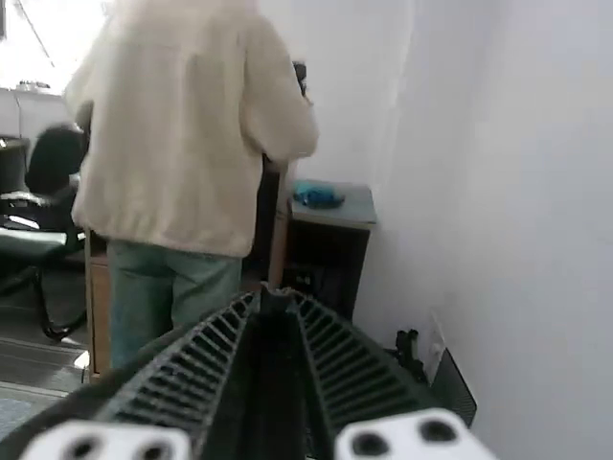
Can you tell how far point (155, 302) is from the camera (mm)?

around 988 millimeters

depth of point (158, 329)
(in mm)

around 1018 millimeters

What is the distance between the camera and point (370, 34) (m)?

around 1.440 meters

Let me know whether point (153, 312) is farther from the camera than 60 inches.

no

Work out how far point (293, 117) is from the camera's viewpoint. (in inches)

around 33.7 inches

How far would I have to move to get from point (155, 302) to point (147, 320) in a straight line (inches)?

around 2.0 inches

